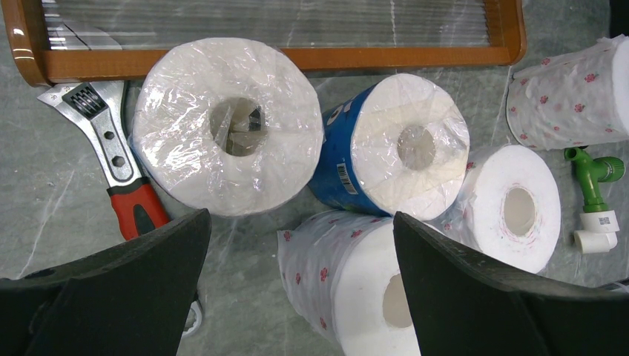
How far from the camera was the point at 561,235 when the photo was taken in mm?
464

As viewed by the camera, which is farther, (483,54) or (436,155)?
(483,54)

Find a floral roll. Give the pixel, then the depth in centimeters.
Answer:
[348, 290], 20.2 centimeters

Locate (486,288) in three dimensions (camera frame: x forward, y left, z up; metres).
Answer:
(0.070, -0.038, -0.024)

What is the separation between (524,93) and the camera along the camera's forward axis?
403mm

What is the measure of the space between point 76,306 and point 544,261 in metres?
0.325

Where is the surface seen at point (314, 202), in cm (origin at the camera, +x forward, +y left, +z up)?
(31.6, 0.0, -2.2)

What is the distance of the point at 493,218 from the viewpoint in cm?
25.1

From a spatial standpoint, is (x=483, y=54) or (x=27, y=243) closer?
(x=27, y=243)

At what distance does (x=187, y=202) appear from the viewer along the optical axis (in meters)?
0.173

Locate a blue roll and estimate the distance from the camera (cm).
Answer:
[394,149], 23.0 cm

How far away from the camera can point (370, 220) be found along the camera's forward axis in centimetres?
23.3

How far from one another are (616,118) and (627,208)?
1.060 feet

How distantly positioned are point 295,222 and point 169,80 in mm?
176

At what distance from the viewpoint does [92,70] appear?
0.742ft

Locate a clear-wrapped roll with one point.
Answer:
(227,126)

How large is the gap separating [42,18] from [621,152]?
2.544 ft

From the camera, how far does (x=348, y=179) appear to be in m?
0.229

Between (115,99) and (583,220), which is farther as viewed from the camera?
(583,220)

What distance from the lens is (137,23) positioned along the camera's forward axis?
258 mm
